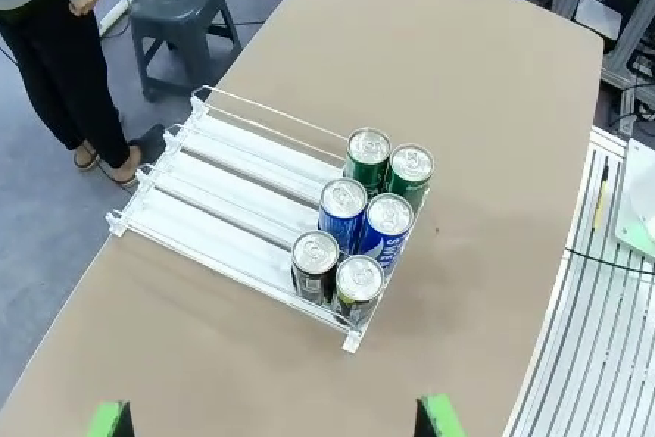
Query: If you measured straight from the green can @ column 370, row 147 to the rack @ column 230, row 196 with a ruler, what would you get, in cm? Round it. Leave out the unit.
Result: 23
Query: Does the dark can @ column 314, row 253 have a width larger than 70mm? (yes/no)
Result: No.
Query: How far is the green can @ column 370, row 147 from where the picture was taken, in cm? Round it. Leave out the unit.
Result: 61
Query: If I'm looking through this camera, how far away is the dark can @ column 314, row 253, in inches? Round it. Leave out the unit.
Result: 23
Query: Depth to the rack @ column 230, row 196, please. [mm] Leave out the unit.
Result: 742
